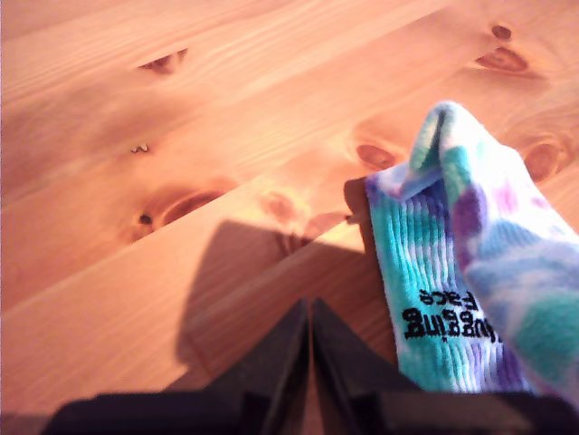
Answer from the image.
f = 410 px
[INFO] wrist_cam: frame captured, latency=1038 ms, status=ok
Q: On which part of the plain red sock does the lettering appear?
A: The sock is not plain red; it is multicoloured, and the lettering is on its ribbed section.
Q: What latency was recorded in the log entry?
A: 1038 ms
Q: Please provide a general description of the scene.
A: A sock in teal, purple and white lies on a wooden surface with visible grain and knots, towards the right side of the view. Dark gripper fingers are visible at the bottom edge, and a shadow falls across the wood.
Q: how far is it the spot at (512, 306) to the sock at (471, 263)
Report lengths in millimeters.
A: 25 mm
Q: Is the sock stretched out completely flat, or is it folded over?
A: It is folded over.
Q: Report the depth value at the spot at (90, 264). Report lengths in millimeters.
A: 198 mm
